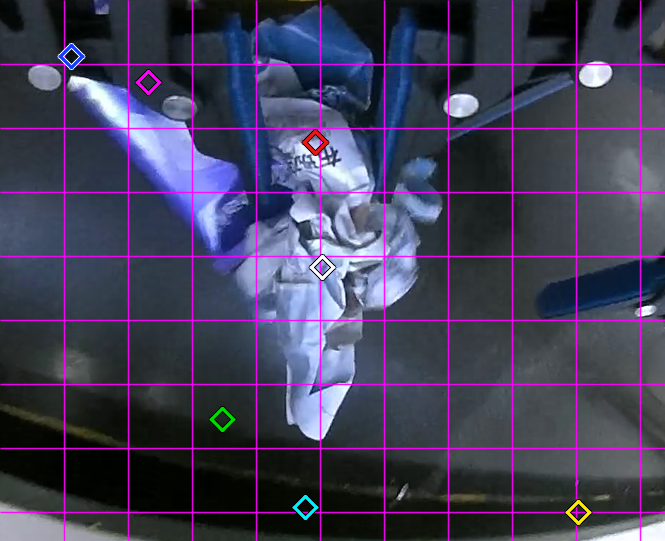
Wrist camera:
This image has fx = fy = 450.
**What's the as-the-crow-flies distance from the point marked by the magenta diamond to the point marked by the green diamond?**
6.0 in

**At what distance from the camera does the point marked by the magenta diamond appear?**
2.8 in

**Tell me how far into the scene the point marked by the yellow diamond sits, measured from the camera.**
11.8 in

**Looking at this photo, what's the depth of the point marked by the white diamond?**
4.2 in

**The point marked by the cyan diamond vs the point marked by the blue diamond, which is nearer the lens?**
the point marked by the blue diamond

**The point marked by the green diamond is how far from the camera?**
7.3 in

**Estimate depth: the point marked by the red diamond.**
4.0 in

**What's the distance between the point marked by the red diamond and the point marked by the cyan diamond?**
6.7 in

